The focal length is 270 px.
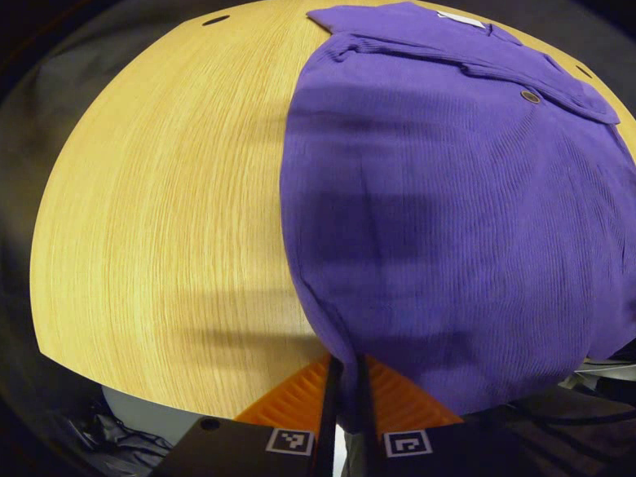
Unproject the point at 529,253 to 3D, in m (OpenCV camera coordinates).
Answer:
(0.143, 0.009, 0.135)

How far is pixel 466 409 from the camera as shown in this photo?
114mm

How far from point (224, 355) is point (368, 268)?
11.3 centimetres

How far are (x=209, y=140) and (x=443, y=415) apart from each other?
0.254 meters

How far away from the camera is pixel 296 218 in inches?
6.37

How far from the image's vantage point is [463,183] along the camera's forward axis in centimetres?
15.6

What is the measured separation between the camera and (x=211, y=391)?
0.141 metres

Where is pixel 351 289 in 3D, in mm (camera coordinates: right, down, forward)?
(19, 33, 148)

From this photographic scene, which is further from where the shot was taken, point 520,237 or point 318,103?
point 318,103

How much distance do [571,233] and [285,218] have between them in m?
0.219

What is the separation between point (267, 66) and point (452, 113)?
196 mm

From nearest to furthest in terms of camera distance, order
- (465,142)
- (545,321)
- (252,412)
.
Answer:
(252,412), (545,321), (465,142)

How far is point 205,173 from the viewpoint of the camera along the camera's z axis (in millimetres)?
184

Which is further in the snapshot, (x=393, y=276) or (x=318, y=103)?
(x=318, y=103)

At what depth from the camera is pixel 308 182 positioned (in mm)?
170

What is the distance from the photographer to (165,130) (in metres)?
0.208

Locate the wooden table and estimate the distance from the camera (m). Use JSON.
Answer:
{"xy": [169, 227], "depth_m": 0.175}

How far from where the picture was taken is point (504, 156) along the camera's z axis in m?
0.158
